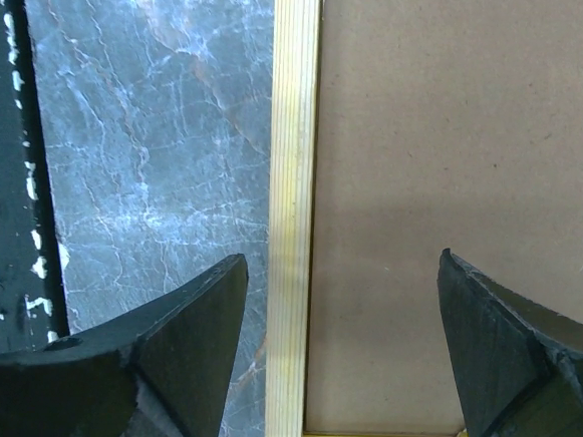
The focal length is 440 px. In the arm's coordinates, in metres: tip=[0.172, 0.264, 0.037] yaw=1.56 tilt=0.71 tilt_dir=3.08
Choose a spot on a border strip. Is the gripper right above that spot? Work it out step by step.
Border strip: pixel (292, 172)
Going straight down, the gripper lands at: (339, 247)
Gap right in the image ≈ -0.017 m
Gap up in the image ≈ 0.030 m
Image right, in the arm's axes = (cos(yaw), sin(yaw)) = (cos(1.56), sin(1.56)) = (0.011, 1.000)
Image up, in the arm's axes = (-sin(yaw), cos(yaw)) = (-1.000, 0.011)
Move = gap right · image right + gap up · image up = -0.017 · (0.011, 1.000) + 0.030 · (-1.000, 0.011) = (-0.030, -0.017) m
Target = tip + move = (0.172, 0.264) + (-0.030, -0.017) = (0.142, 0.247) m
Length of the move = √((-0.030)² + (-0.017)²) = 0.034 m
Lined up (within 0.02 m)? 0.034 ≥ 0.02, so no
